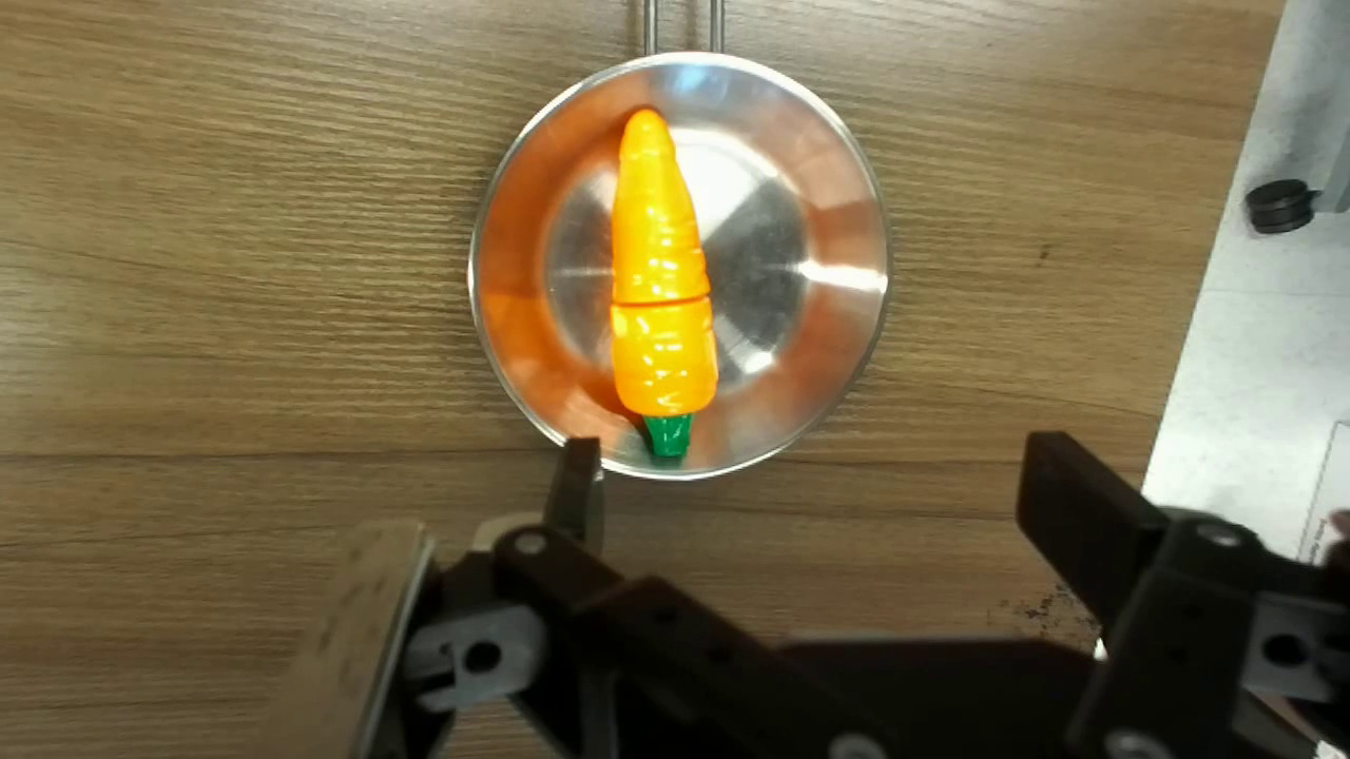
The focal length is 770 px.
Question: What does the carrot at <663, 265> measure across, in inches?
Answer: approximately 1.2in

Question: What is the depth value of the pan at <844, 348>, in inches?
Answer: approximately 10.9in

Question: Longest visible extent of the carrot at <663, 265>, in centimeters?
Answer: approximately 11.7cm

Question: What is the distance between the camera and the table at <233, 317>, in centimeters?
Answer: approximately 26.1cm

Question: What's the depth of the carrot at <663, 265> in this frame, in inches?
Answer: approximately 9.5in

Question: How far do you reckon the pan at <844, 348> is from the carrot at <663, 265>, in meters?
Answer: approximately 0.078m

